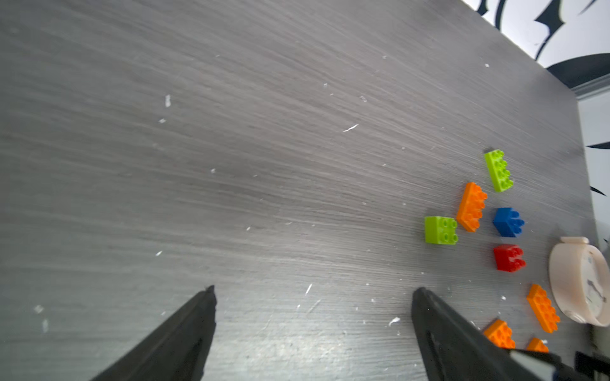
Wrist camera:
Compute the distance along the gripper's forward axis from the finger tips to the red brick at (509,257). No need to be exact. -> 171 millimetres.
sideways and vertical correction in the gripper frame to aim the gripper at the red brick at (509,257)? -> Right by 295 millimetres, down by 145 millimetres.
